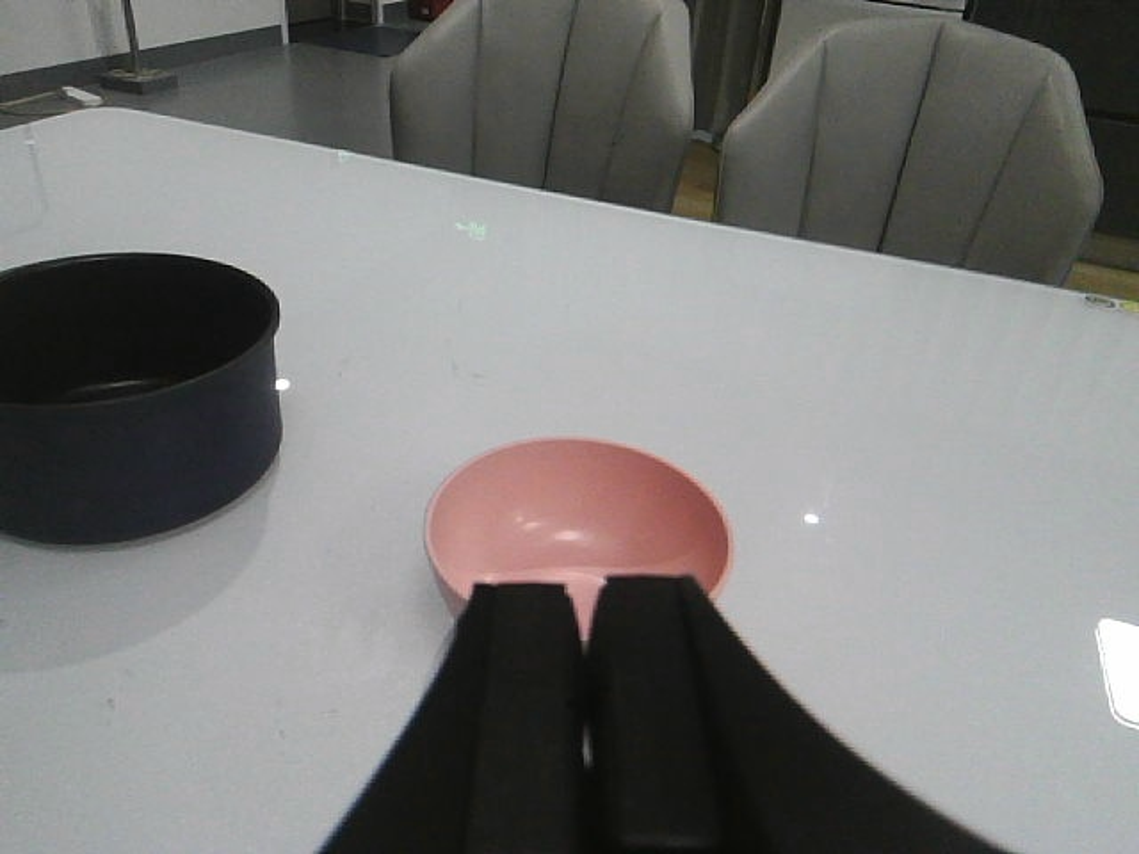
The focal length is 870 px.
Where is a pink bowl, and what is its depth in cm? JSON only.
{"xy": [556, 511], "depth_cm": 45.2}
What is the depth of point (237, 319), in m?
0.52
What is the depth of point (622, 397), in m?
0.59
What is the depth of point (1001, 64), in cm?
115.5
